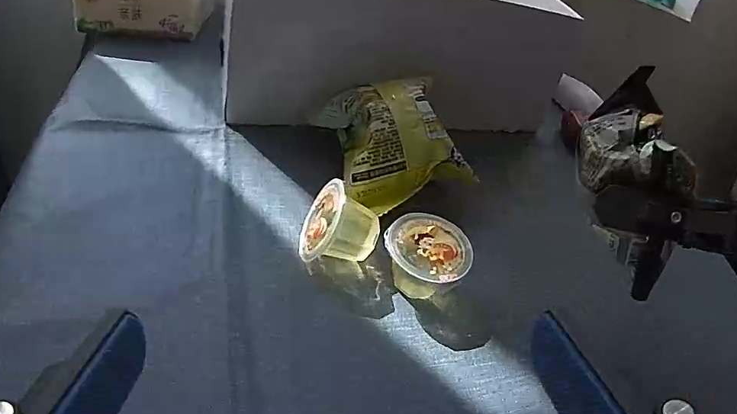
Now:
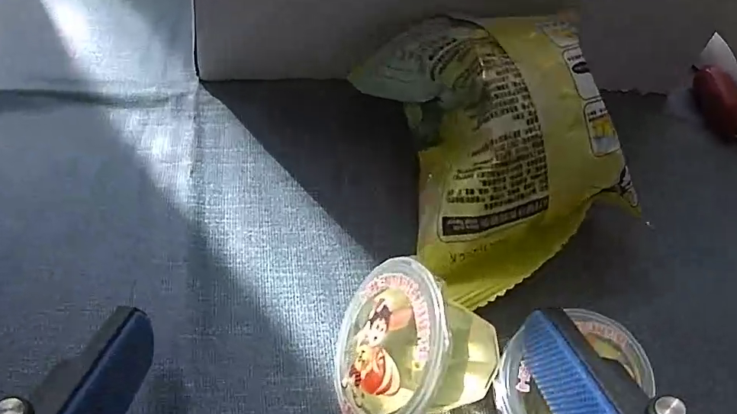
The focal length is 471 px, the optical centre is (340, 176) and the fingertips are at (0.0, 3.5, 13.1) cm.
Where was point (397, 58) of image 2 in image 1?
[329, 105]
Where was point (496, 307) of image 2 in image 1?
[384, 216]
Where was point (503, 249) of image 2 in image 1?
[386, 191]
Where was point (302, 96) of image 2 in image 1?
[284, 132]
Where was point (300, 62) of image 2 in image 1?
[283, 112]
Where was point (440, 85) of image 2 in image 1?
[350, 115]
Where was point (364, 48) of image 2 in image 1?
[316, 105]
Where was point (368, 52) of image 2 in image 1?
[319, 108]
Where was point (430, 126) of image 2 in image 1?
[350, 141]
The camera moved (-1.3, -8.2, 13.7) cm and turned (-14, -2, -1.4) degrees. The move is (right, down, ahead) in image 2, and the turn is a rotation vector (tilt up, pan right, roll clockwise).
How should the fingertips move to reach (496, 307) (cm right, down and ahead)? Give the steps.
Same point in image 1: (384, 216)
Lens distortion: small
With the camera's turn undone = (384, 216) rotated by (14, 2, 1.4) degrees = (402, 101)
Shift in y = 101 - 307 = -206 px
Pixels from centre = 101 - 176 = -75 px
Depth = (focal length × move down - pixels from centre × move ahead) / shift = (471 × (-8.2) - (-75) × 13.7) / (-206) = (-3862.2 - (-1027.5)) / (-206) = -2834.7 / (-206) = 13.8 cm
Right of the camera ≈ 4.9 cm
Down from the camera ≈ 4.1 cm
Offset = (right, down, depth) - fingertips = (4.9, 4.1, 13.8) - (0.0, 3.5, 13.1) = (4.9, 0.6, 0.7) cm
Would closing now pinch that exact spot? maybe
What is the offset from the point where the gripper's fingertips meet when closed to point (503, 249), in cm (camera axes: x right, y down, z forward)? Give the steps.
Same point in image 1: (386, 191)
Lens distortion: small
With the camera's turn undone = (386, 191) rotated by (14, 2, 1.4) degrees = (405, 76)
Shift in y = 76 - 249 = -173 px
Pixels from centre = 76 - 176 = -100 px
Depth = (focal length × move down - pixels from centre × move ahead) / shift = (471 × (-8.2) - (-100) × 13.7) / (-173) = (-3862.2 - (-1370)) / (-173) = -2492.2 / (-173) = 14.4 cm
Right of the camera ≈ 5.2 cm
Down from the camera ≈ 2.4 cm
Offset = (right, down, depth) - fingertips = (5.2, 2.4, 14.4) - (0.0, 3.5, 13.1) = (5.2, -1.1, 1.3) cm
Would closing now pinch that exact spot? no
